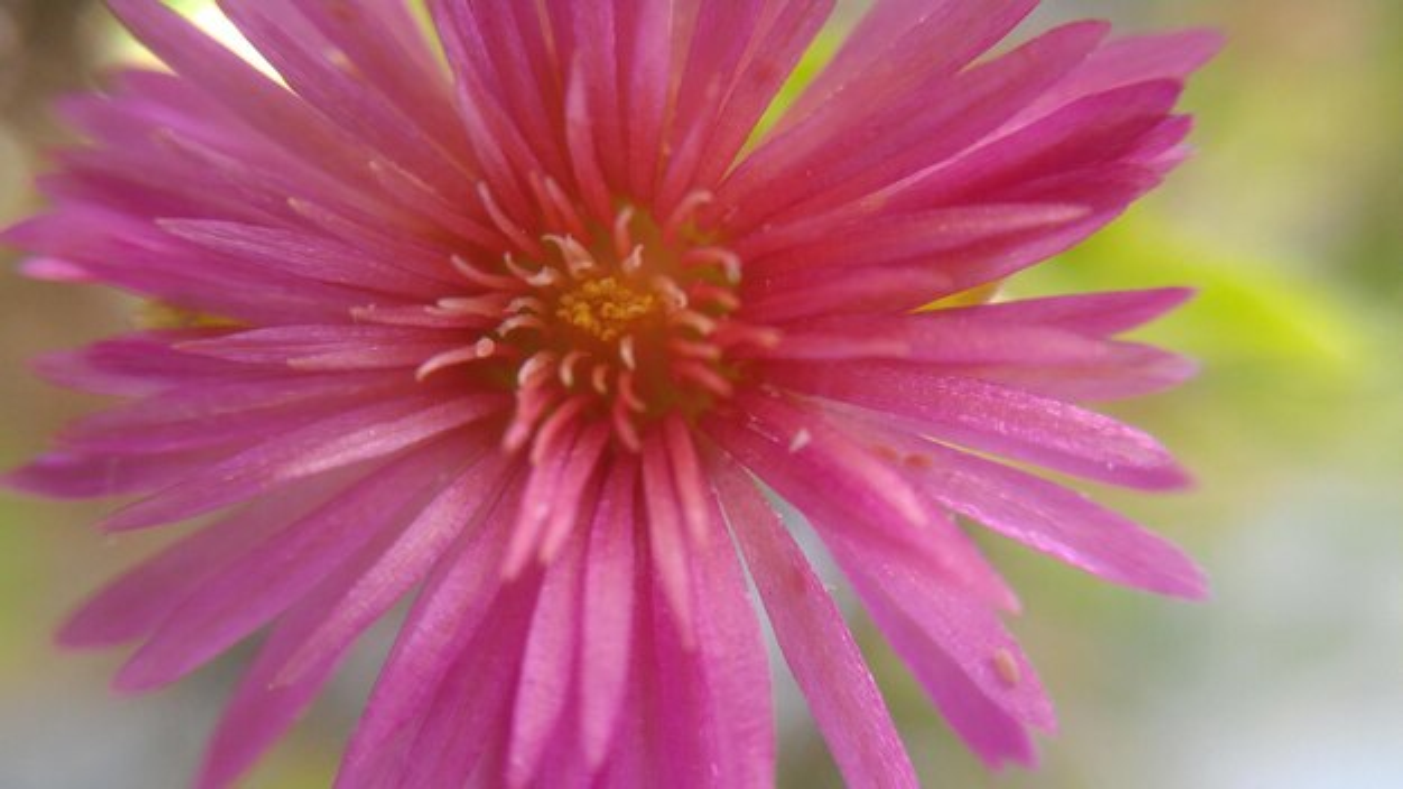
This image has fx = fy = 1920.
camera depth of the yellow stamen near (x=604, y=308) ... 4.8cm
